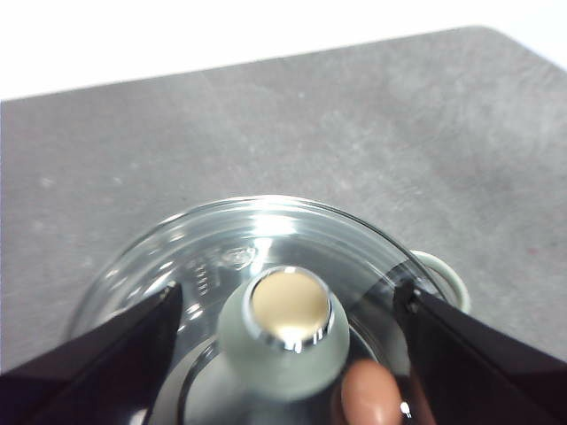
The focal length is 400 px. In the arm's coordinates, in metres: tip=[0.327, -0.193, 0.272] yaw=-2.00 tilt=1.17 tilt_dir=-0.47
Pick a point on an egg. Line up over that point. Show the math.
Egg: at (370, 398)
Spot straight below the gripper: (274, 397)
Gap right in the picture ~ 0.070 m
Gap up in the picture ~ 0.034 m
Picture right, in the arm's axes = (cos(yaw), sin(yaw)) = (cos(-2.00), sin(-2.00)) = (-0.416, -0.909)
Picture up, in the arm's axes = (-sin(yaw), cos(yaw)) = (0.909, -0.416)
Move = gap right * picture right + gap up * picture up = 0.070 * (-0.416, -0.909) + 0.034 * (0.909, -0.416) = (0.002, -0.078) m
Target = tip + move = (0.327, -0.193) + (0.002, -0.078) = (0.329, -0.271) m
Length of the move = sqrt(0.002**2 + (-0.078)**2) = 0.078 m
Already lined up (within 0.02 m)? 0.078 >= 0.02, so no
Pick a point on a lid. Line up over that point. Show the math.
Lid: at (260, 245)
Spot straight below the gripper: (274, 397)
Gap right in the picture ~ -0.012 m
Gap up in the picture ~ 0.125 m
Picture right, in the arm's axes = (cos(yaw), sin(yaw)) = (cos(-2.00), sin(-2.00)) = (-0.416, -0.909)
Picture up, in the arm's axes = (-sin(yaw), cos(yaw)) = (0.909, -0.416)
Move = gap right * picture right + gap up * picture up = -0.012 * (-0.416, -0.909) + 0.125 * (0.909, -0.416) = (0.119, -0.041) m
Target = tip + move = (0.327, -0.193) + (0.119, -0.041) = (0.446, -0.234) m
Length of the move = sqrt(0.119**2 + (-0.041)**2) = 0.126 m
Already lined up (within 0.02 m)? 0.126 >= 0.02, so no
